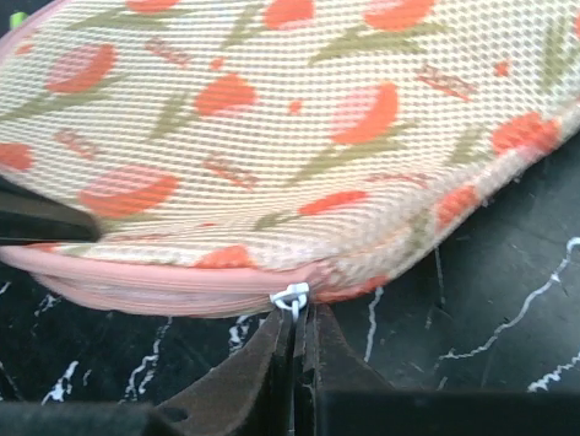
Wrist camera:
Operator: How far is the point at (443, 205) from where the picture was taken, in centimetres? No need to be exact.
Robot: 16
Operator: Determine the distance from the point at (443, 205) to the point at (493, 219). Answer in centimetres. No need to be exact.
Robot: 8
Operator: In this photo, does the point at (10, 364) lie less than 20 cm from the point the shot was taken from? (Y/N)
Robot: N
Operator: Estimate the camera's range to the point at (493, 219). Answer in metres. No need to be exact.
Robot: 0.22
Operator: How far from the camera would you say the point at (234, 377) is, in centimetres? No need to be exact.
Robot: 9
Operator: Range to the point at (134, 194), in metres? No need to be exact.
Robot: 0.18
